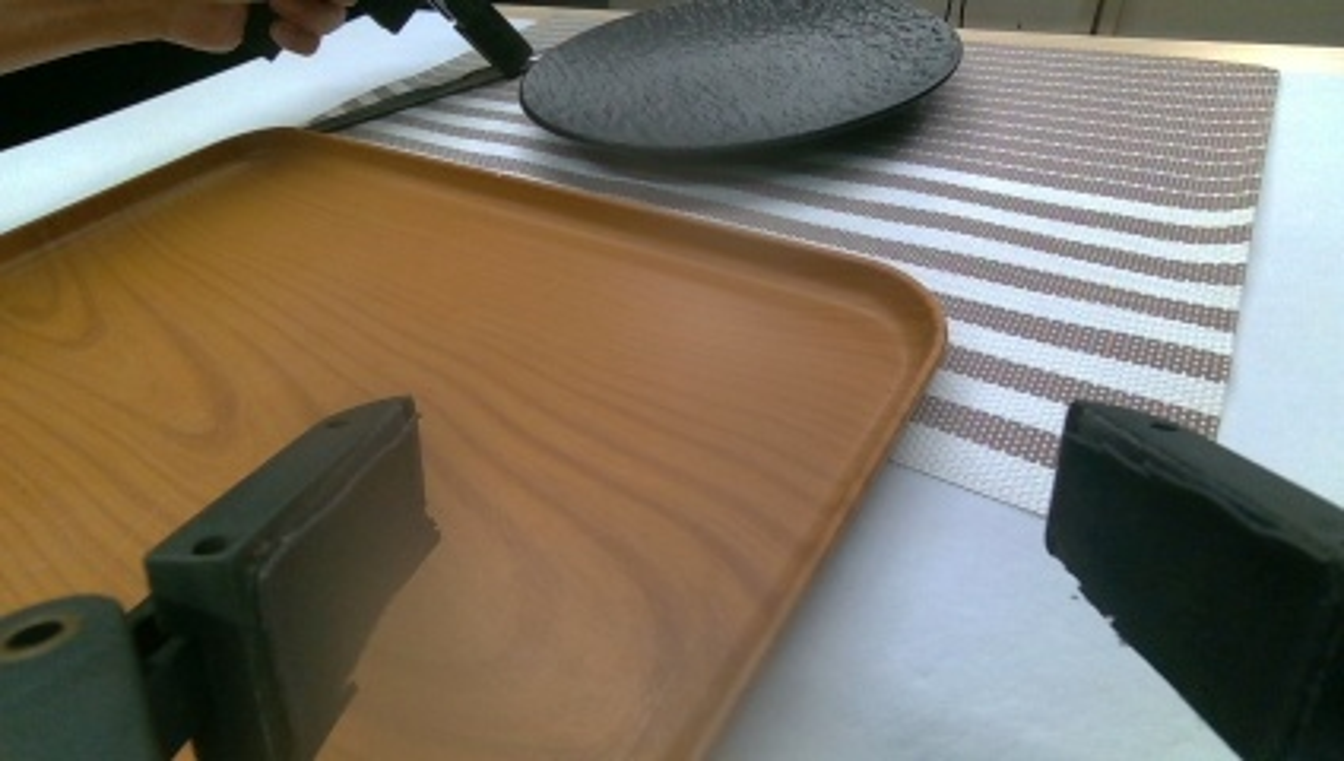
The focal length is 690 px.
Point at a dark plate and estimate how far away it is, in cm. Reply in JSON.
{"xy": [746, 71], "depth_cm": 34.4}
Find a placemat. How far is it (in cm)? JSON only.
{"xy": [1092, 207], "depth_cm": 23.6}
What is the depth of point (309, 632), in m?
0.07
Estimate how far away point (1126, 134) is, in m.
0.27
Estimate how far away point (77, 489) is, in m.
0.19
